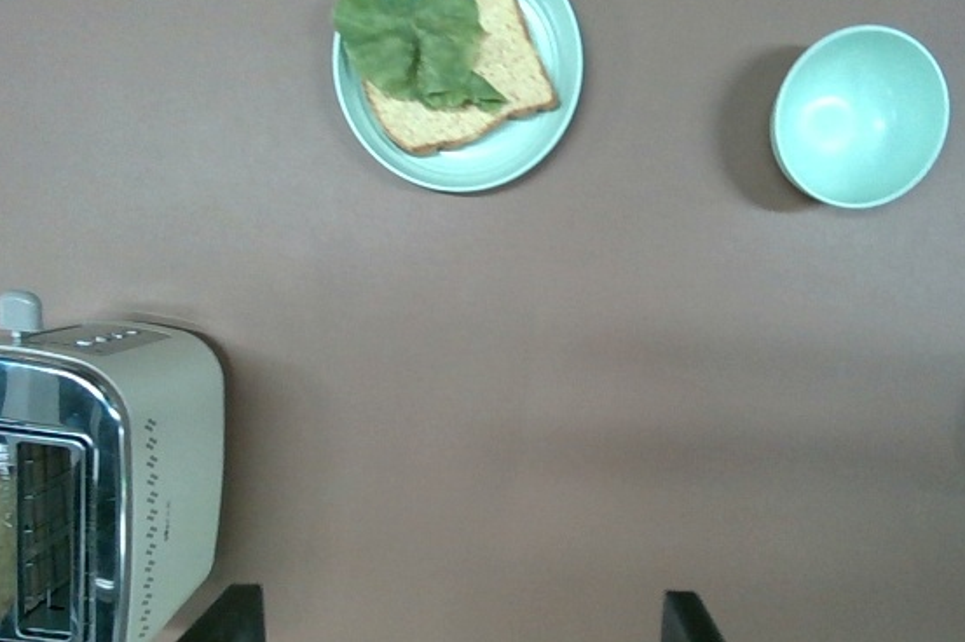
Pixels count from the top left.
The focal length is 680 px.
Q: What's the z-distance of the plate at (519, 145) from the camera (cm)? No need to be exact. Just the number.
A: 56
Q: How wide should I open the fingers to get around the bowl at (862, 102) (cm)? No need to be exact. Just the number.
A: 13
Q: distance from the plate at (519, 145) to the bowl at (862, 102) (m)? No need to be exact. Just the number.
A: 0.29
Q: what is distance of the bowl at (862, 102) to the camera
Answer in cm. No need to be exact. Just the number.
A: 56
